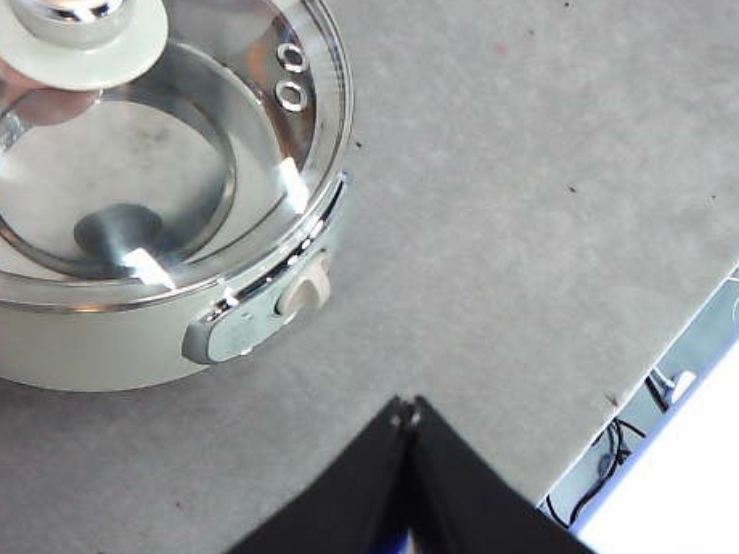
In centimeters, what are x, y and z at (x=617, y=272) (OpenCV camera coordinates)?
(18.0, -0.3, 52.1)

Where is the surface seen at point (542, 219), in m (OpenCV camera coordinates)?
(0.126, -0.042, 0.525)

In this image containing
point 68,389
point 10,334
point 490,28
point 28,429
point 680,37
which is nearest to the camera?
point 10,334

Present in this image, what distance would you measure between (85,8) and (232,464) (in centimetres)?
24.8

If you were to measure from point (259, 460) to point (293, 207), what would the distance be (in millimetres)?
159

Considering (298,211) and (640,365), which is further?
(640,365)

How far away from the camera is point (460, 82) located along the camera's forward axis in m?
0.559

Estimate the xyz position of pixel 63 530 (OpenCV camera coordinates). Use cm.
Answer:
(-15.7, 13.1, 38.7)

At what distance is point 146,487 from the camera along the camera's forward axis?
0.403 m

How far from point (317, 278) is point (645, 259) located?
0.929 feet

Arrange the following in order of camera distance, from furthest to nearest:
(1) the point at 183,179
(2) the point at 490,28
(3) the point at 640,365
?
1. (2) the point at 490,28
2. (3) the point at 640,365
3. (1) the point at 183,179

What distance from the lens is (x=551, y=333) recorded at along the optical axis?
0.491 metres

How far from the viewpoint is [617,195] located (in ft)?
1.799

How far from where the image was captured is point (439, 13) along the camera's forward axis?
58.3 centimetres

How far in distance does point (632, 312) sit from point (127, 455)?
342 mm

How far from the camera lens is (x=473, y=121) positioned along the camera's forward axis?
0.547m

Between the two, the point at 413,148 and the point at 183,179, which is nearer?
the point at 183,179

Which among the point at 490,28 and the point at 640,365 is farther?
the point at 490,28

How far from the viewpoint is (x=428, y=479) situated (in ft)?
0.322

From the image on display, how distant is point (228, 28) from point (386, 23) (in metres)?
0.184

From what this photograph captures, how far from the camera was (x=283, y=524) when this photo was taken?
0.287 ft

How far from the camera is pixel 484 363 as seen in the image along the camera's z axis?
0.472 metres

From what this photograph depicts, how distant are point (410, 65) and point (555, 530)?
509 millimetres
